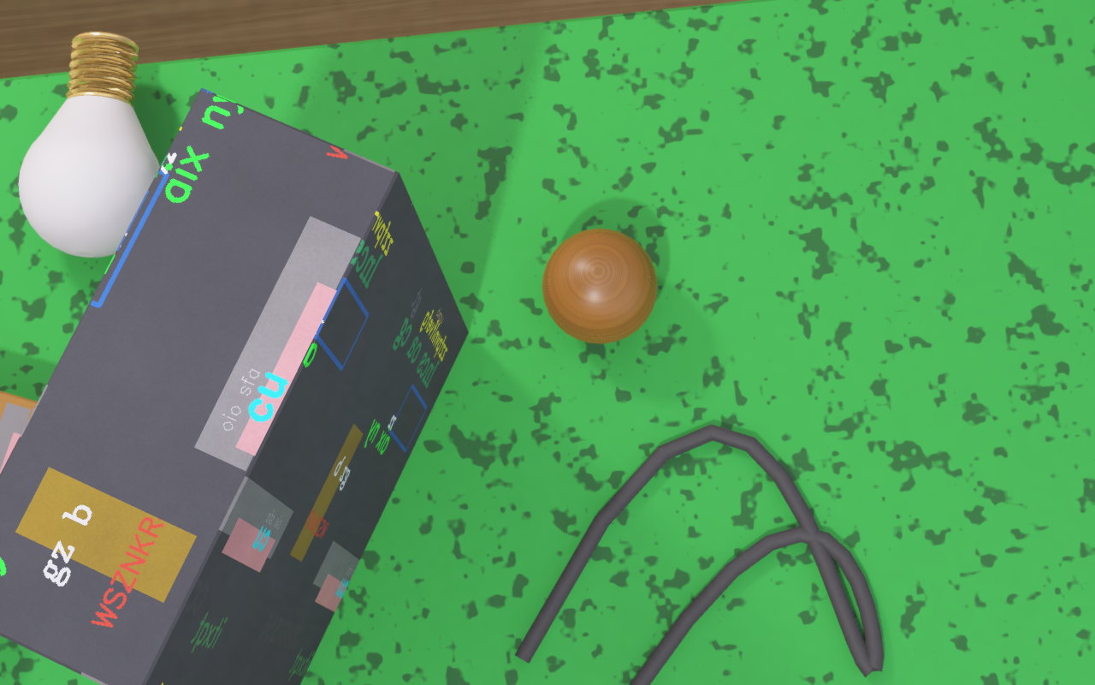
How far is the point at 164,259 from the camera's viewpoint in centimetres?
54.0

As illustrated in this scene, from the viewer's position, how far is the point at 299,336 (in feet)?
1.748

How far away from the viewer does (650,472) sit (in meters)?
0.712

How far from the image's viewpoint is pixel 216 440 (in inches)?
20.77

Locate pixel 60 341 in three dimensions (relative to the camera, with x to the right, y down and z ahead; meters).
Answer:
(-0.189, -0.001, 0.743)

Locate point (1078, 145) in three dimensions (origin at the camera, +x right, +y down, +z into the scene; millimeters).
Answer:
(204, -76, 737)

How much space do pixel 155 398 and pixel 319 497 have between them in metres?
0.096

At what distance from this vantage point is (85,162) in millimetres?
703

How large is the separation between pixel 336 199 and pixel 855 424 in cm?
25.8

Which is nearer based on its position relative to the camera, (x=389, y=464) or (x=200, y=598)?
(x=200, y=598)

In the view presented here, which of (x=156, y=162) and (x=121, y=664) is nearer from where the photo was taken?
(x=121, y=664)

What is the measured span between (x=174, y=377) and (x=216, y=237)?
0.136ft

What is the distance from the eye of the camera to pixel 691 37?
2.480 ft

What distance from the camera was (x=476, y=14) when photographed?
1.372m

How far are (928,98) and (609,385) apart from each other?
0.167 meters

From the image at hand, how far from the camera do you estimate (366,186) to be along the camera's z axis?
21.31 inches

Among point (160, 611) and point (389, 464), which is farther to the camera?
point (389, 464)
